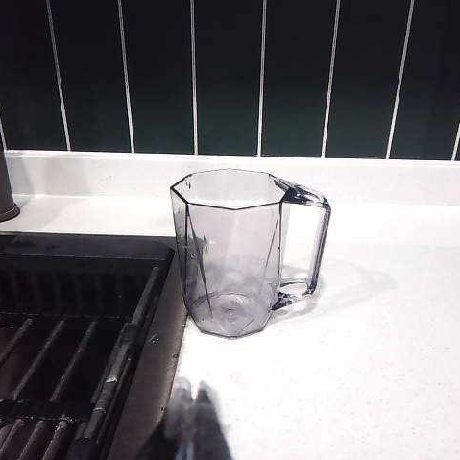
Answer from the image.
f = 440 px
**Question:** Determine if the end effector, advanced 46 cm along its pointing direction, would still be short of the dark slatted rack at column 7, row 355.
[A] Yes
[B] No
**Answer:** [B]

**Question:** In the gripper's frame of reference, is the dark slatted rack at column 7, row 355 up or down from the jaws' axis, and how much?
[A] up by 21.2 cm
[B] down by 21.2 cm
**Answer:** [B]

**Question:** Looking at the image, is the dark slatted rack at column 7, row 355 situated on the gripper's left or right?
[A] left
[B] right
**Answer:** [A]

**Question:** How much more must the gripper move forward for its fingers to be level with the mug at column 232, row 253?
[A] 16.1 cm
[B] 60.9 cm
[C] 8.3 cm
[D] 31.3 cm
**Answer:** [A]

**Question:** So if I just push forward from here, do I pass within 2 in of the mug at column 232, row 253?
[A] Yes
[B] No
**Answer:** [B]

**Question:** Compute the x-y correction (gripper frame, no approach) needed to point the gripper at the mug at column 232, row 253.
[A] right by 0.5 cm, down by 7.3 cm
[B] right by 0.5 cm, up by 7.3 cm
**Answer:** [A]

